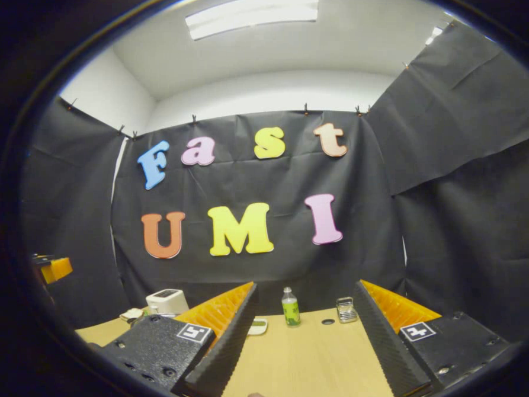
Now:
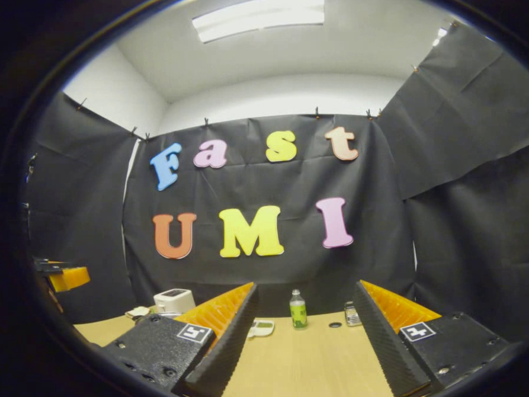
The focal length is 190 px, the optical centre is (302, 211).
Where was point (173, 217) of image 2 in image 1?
[162, 216]
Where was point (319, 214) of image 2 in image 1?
[308, 211]
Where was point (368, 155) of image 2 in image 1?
[357, 151]
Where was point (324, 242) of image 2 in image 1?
[314, 239]
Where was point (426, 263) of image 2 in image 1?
[416, 258]
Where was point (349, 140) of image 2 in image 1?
[337, 136]
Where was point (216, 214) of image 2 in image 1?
[205, 212]
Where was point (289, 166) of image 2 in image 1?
[277, 162]
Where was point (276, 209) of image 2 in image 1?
[265, 206]
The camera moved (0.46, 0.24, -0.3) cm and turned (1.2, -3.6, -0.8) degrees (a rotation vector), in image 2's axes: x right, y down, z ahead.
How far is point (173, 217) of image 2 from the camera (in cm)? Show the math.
In image 1: (162, 216)
Lens distortion: too large to triangulate
Estimated depth ≈ 93.2 cm
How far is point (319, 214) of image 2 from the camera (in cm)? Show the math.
In image 1: (308, 211)
Lens distortion: small
Corrected for the turn = (308, 211) rotated by (-1.2, 3.6, 0.8) degrees = (320, 215)
Disparity in x = 320 - 319 = 1 px, too small to triangulate
Estimated depth ≈ 103.0 cm
